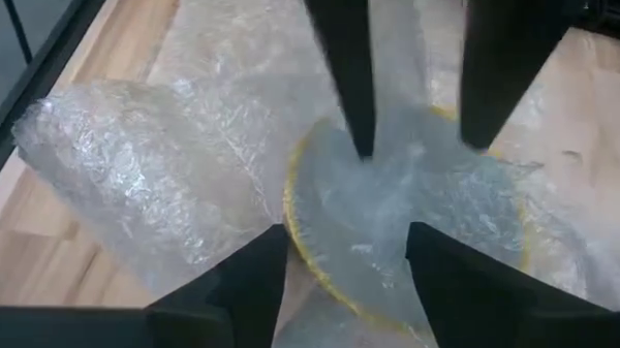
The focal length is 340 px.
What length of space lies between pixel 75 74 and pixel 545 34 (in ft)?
0.883

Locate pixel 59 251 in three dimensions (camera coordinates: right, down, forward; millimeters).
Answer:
(-136, 42, 182)

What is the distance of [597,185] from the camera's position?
27.1 cm

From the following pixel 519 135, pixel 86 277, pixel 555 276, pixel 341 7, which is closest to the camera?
pixel 341 7

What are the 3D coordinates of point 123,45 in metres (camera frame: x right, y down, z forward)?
(-0.139, -0.095, 0.250)

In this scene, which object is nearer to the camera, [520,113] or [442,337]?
[442,337]

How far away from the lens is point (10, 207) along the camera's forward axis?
0.188 m

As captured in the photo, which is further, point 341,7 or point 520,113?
point 520,113

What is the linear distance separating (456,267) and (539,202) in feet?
0.747

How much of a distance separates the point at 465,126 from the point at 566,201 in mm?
226

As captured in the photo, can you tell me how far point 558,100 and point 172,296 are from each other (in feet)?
1.219

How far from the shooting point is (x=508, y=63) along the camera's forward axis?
85mm

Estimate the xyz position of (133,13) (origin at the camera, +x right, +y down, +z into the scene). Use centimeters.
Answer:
(-14.0, -12.7, 26.7)

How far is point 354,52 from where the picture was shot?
8.1 centimetres

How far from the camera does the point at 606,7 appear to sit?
36.7 centimetres

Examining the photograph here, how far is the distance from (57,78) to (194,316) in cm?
25.7

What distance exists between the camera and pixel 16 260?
6.95 inches

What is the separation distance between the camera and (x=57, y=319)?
0.113ft

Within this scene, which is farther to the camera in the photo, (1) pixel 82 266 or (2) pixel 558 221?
(2) pixel 558 221

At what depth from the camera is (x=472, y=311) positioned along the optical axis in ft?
0.227

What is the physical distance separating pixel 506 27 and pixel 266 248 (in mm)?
79

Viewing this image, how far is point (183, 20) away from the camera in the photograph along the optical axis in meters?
0.272

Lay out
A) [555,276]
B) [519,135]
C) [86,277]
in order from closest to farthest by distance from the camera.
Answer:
[86,277], [555,276], [519,135]
